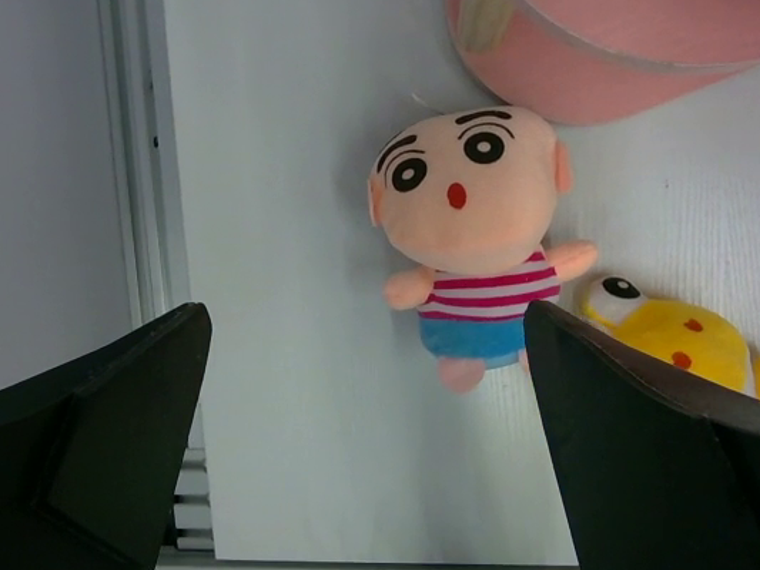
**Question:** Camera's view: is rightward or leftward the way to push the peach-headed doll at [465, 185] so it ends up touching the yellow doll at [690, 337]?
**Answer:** rightward

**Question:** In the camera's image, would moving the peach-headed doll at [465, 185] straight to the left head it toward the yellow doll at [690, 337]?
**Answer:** no

